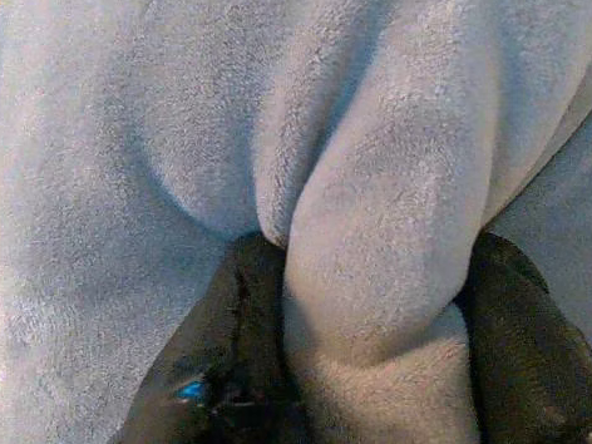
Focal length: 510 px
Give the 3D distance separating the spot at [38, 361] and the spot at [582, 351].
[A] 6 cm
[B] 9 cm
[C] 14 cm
[B] 9 cm
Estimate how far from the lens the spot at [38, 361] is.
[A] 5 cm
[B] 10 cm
[B] 10 cm
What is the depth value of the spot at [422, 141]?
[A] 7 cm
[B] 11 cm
[A] 7 cm
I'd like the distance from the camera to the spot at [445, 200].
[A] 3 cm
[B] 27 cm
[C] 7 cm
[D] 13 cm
[C] 7 cm
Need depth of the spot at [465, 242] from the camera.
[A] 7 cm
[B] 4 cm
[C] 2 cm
[A] 7 cm
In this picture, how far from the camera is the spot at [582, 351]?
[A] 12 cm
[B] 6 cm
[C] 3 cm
[B] 6 cm
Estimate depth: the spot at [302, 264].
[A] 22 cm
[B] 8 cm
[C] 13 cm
[B] 8 cm
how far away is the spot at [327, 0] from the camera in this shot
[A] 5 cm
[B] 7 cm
[B] 7 cm
